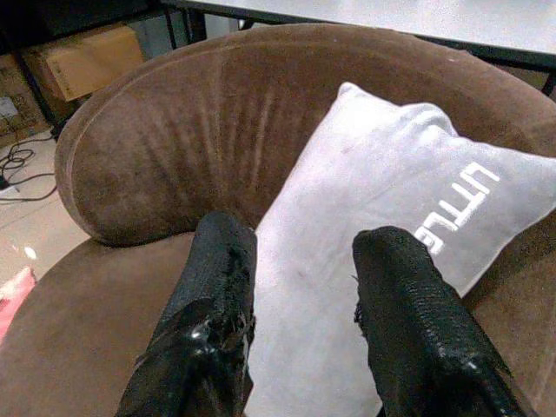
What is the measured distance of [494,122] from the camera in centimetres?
39.7

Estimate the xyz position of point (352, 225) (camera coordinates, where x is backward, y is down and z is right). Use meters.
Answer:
(-0.326, 0.018, 0.067)

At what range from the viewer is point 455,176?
11.59 inches

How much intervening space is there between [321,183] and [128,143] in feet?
1.378

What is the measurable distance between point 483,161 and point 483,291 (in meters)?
0.122

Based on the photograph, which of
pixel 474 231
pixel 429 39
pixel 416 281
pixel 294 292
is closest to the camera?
pixel 416 281

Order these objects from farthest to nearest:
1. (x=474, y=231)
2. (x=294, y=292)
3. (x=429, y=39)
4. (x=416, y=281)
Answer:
1. (x=429, y=39)
2. (x=294, y=292)
3. (x=474, y=231)
4. (x=416, y=281)

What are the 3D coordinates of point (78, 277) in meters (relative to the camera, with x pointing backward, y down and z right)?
(-0.651, 0.131, -0.367)

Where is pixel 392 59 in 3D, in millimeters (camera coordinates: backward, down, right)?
(-494, -204, 158)

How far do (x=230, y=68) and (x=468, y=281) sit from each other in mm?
502

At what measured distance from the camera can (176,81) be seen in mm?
633

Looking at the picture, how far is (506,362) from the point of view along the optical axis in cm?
28.9

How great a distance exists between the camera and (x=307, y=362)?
0.338m

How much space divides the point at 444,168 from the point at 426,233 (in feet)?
0.187

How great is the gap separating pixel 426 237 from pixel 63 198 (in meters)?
0.642

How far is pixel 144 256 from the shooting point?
684 millimetres

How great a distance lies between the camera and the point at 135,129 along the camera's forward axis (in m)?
0.633

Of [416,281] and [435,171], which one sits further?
[435,171]

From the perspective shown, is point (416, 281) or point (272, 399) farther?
point (272, 399)

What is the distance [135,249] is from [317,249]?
0.483m

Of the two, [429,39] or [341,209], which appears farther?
[429,39]

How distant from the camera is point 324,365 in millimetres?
332

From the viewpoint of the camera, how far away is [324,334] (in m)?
0.331
